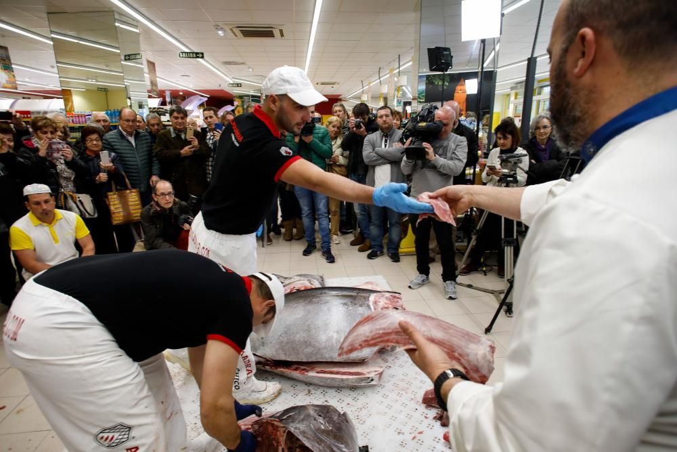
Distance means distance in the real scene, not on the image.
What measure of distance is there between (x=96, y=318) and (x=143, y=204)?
4.12m

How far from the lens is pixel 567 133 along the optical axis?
77 cm

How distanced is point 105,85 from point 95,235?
544 cm

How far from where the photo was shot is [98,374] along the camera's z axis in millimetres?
1334

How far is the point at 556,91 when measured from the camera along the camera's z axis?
0.75 m

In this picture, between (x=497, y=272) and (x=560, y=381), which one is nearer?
(x=560, y=381)

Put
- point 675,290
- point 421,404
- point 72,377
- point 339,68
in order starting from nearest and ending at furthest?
point 675,290
point 72,377
point 421,404
point 339,68

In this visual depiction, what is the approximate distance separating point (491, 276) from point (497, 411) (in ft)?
13.4

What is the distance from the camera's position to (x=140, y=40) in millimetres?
9461

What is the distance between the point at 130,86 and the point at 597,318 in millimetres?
9782

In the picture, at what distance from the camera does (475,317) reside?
339cm

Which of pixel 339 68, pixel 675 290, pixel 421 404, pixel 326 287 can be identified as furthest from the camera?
pixel 339 68

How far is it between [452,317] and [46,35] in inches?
462

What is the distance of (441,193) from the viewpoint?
1868mm

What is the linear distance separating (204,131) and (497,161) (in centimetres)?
425

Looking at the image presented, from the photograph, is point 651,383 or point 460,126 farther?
point 460,126

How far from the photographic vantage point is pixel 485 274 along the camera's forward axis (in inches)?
174

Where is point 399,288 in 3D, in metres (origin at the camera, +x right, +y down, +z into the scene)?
(0.67, 0.69, 4.03)

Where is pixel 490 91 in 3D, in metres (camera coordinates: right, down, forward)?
(2.39, -2.10, 5.69)

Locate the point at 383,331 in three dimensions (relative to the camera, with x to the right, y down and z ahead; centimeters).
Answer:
(23, 53, 182)

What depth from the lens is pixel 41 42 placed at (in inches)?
384

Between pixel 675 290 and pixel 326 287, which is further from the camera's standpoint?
pixel 326 287

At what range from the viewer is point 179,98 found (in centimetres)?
877
